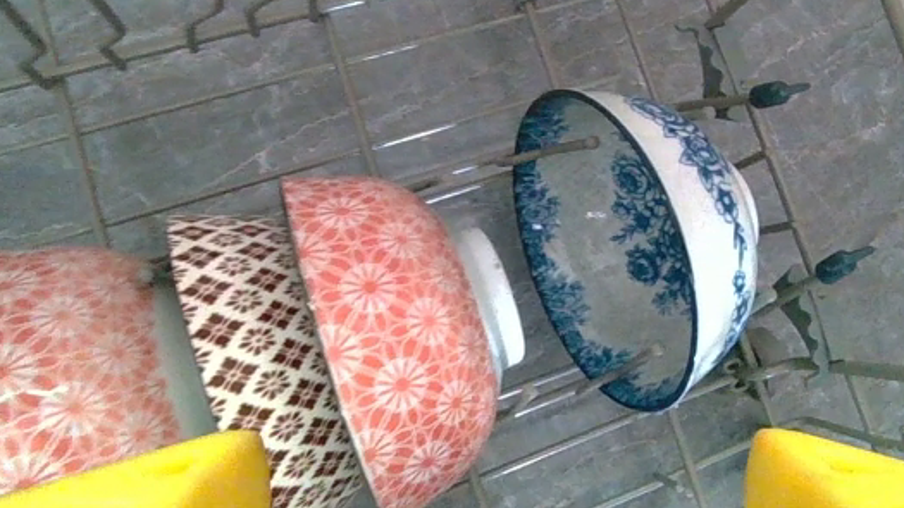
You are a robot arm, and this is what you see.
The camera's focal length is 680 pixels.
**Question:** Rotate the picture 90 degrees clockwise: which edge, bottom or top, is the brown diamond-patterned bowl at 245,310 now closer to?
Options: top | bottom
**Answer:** top

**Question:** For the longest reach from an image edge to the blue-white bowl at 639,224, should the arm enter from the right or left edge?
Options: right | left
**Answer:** left

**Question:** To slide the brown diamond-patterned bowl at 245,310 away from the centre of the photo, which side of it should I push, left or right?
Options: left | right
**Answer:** right

